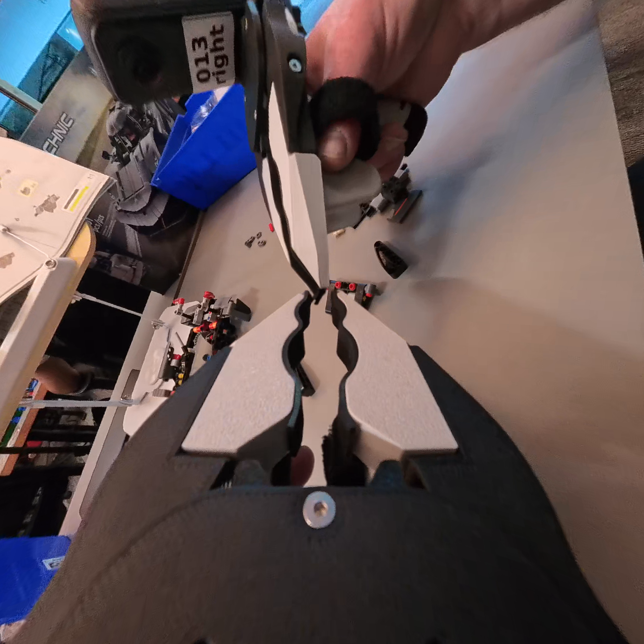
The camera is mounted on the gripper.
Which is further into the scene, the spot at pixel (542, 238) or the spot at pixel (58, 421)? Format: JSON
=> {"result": "spot at pixel (58, 421)"}
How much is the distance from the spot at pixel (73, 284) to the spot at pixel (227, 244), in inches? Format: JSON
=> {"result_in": 8.2}
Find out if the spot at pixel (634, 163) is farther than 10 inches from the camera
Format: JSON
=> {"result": true}
